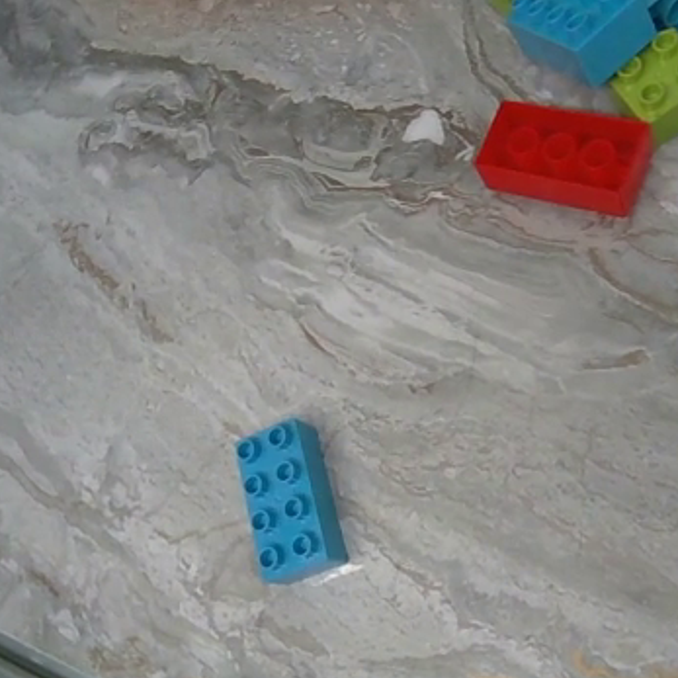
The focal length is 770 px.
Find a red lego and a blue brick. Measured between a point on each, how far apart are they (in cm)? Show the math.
Red lego: at (551, 155), depth ≈ 30.5 cm
Blue brick: at (290, 507), depth ≈ 31.6 cm
Gap in the image plane ≈ 17.7 cm
Depth gap = 31.6 − 30.5 = 1.1 cm
Total distance = √(gap in the image plane² + depth gap²) = √(17.7² + 1.1²) = 17.7 cm
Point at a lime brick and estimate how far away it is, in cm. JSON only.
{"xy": [669, 86], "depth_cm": 29.5}
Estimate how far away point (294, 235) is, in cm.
37.2
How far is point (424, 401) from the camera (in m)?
0.324
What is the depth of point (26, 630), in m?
0.379
